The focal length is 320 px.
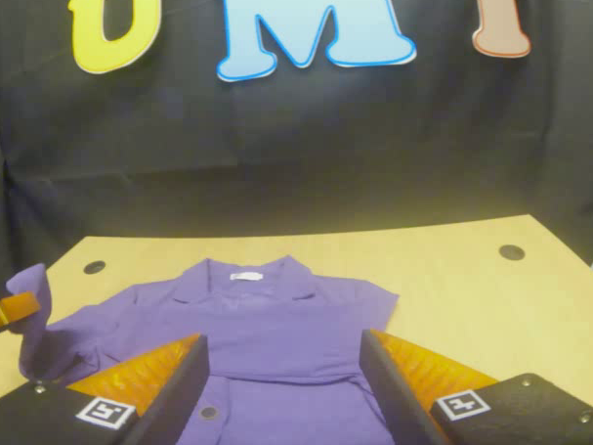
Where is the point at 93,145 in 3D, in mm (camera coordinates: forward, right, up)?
(608, -482, 199)

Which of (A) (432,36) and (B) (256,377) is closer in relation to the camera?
(B) (256,377)

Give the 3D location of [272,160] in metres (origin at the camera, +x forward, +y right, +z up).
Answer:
(0.573, -0.045, 0.130)

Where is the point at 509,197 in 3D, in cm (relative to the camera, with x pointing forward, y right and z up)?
(55.3, 45.4, 5.0)

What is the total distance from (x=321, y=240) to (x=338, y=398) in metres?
0.364

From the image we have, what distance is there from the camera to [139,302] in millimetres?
464

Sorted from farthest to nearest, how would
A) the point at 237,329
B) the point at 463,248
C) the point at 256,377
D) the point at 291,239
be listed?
the point at 291,239, the point at 463,248, the point at 237,329, the point at 256,377

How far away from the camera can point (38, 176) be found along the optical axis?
2.218 feet

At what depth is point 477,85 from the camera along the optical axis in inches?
17.80

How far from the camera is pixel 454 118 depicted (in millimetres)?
490

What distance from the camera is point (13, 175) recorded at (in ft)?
2.252

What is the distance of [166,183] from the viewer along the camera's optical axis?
63.0 centimetres

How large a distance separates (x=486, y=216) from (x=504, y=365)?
0.406 metres

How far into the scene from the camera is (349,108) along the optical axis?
0.504 m

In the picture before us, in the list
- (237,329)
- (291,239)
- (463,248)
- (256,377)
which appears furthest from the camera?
(291,239)

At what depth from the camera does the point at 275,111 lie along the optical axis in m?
0.525

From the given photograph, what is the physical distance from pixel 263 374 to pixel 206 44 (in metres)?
0.605

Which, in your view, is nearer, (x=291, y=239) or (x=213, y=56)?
(x=213, y=56)

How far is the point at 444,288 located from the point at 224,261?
1.278ft

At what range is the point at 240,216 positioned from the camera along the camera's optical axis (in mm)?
644

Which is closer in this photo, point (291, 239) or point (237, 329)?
point (237, 329)

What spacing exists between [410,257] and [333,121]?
0.297 metres

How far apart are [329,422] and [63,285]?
1.952 feet
